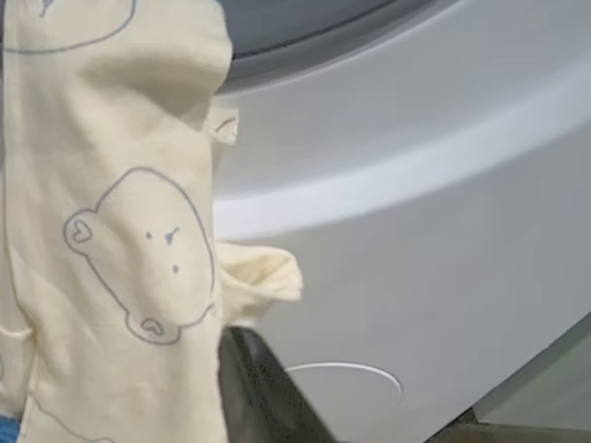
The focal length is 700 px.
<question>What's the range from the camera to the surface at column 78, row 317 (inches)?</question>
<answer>11.2 inches</answer>
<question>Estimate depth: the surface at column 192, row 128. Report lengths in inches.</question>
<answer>10.7 inches</answer>
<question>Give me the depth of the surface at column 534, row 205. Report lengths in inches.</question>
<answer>14.0 inches</answer>
